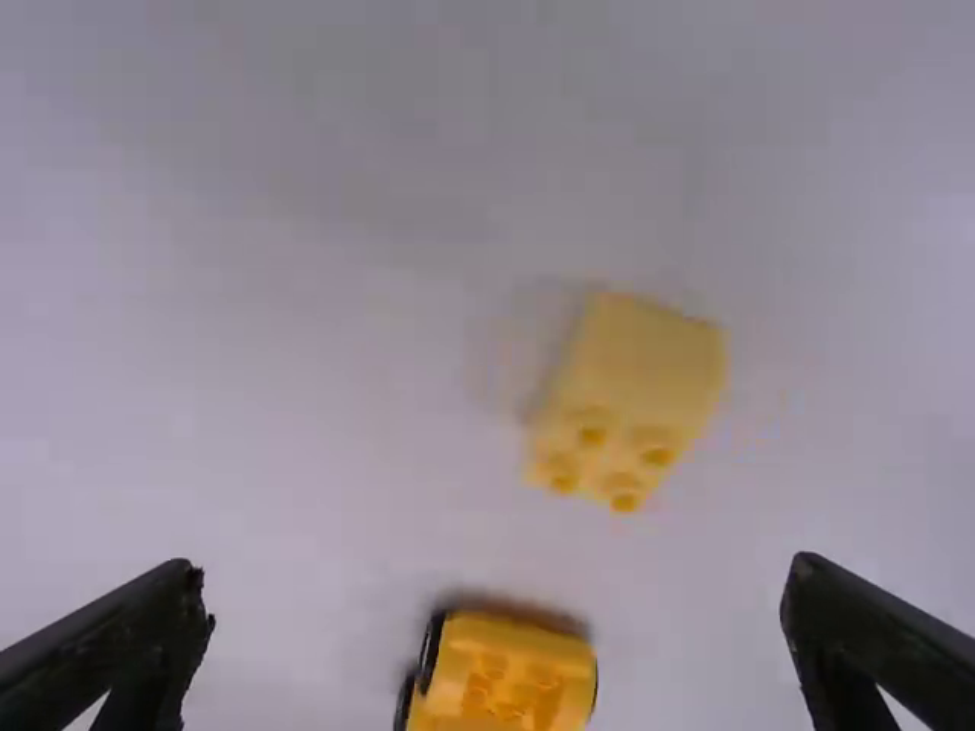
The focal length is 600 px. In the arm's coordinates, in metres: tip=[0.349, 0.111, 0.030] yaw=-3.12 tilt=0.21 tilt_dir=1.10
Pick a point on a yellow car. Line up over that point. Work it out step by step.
Yellow car: pixel (492, 673)
Spot straight below the gripper: (519, 358)
Gap right in the picture ≈ -0.005 m
Gap up in the picture ≈ -0.111 m
Picture right, in the arm's axes = (cos(yaw), sin(yaw)) = (cos(-3.12), sin(-3.12)) = (-1.000, -0.022)
Picture up, in the arm's axes = (-sin(yaw), cos(yaw)) = (0.022, -1.000)
Move = gap right × picture right + gap up × picture up = -0.005 × (-1.000, -0.022) + (-0.111) × (0.022, -1.000) = (0.003, 0.111) m
New position = tip + move = (0.349, 0.111) + (0.003, 0.111) = (0.352, 0.222) m
Distance to move = √(0.003² + 0.111²) = 0.111 m
Lined up before moving (within 0.02 m)? 0.111 ≥ 0.02, so no
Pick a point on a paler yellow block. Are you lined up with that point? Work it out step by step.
Paler yellow block: pixel (637, 381)
Spot straight below the gripper: (519, 358)
Gap right in the picture ≈ 0.026 m
Gap up in the picture ≈ 0.007 m (as if seen from straight overhead; perspective puts the point's pixel below the landing spot)
Picture right, in the arm's axes = (cos(yaw), sin(yaw)) = (cos(-3.12), sin(-3.12)) = (-1.000, -0.022)
Picture up, in the arm's axes = (-sin(yaw), cos(yaw)) = (0.022, -1.000)
Move = gap right × picture right + gap up × picture up = 0.026 × (-1.000, -0.022) + 0.007 × (0.022, -1.000) = (-0.026, -0.008) m
New position = tip + move = (0.349, 0.111) + (-0.026, -0.008) = (0.323, 0.103) m
Distance to move = √((-0.026)² + (-0.008)²) = 0.027 m
Lined up (within 0.02 m)? 0.027 ≥ 0.02, so no
